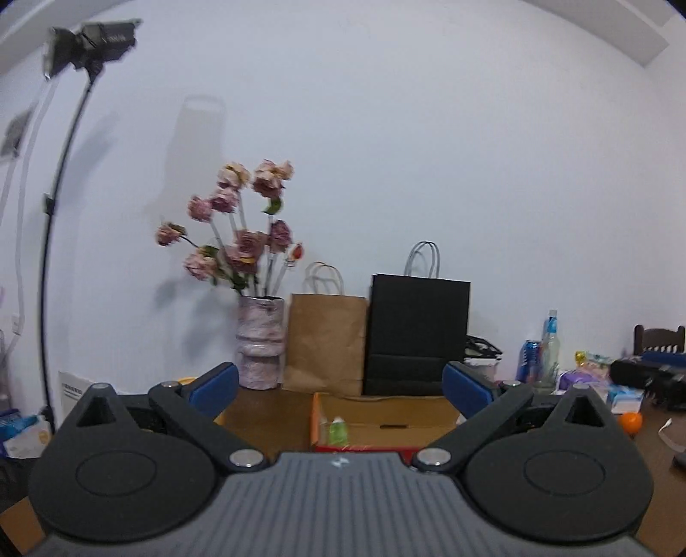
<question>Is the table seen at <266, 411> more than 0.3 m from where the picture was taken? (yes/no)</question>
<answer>yes</answer>
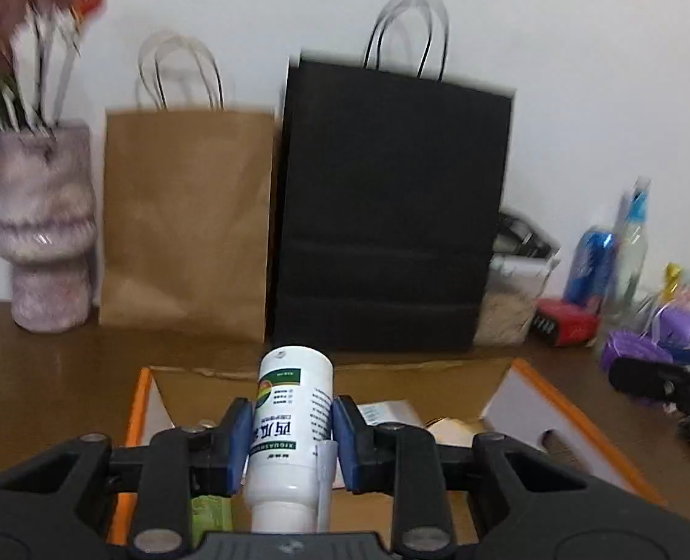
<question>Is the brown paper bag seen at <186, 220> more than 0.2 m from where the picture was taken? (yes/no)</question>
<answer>yes</answer>
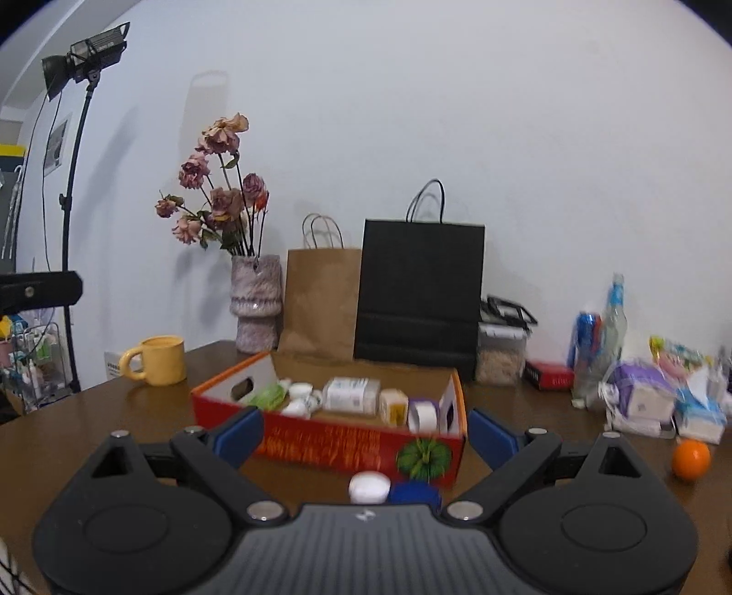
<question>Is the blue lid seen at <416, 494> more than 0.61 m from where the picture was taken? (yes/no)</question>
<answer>no</answer>
